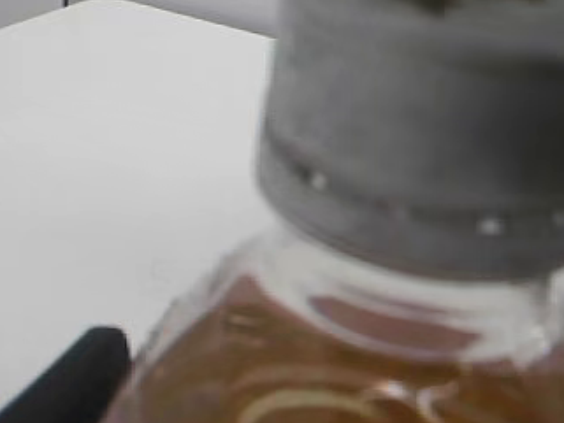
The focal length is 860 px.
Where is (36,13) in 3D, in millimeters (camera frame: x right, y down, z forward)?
(-213, -173, 754)

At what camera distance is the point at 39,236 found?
0.403 metres

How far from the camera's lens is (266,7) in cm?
67.9

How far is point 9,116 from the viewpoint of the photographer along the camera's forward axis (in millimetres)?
508

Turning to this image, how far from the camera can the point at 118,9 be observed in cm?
69.6

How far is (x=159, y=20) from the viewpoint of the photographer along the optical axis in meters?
0.686

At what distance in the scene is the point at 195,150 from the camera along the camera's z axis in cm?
49.8

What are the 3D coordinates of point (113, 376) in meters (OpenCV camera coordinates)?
(-0.021, 0.020, 0.111)

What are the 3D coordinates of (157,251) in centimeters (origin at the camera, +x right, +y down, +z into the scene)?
(-5.7, 1.8, 40.2)

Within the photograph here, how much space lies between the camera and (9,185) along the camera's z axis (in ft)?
1.448

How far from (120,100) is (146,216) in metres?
0.142

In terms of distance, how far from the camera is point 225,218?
1.424ft

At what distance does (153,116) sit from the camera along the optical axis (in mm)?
530
